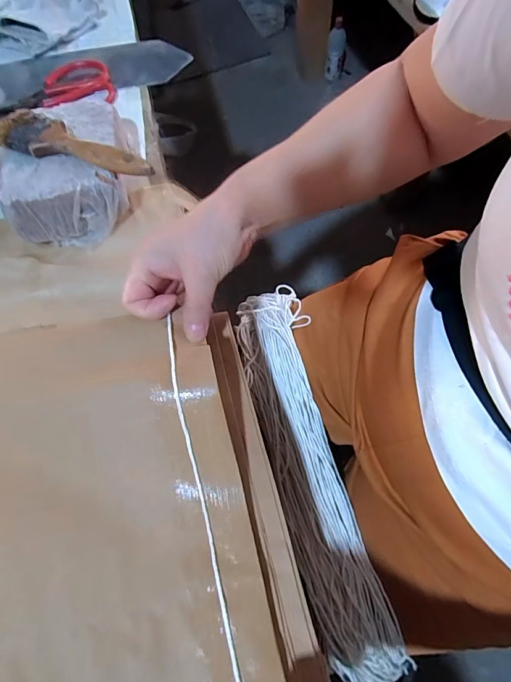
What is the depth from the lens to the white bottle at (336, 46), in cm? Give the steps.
Opposite edges: (340, 17), (333, 81)
Actual size across the line of sight: about 23.2 cm
Size in pixels = sqrt((340 - 333)^2 + (81 - 17)^2) = 64 px
Focal length: about 380 px
Distance = focal length * actual size / size in pixels = 380 * 23.2 / 64 = 137.8 cm
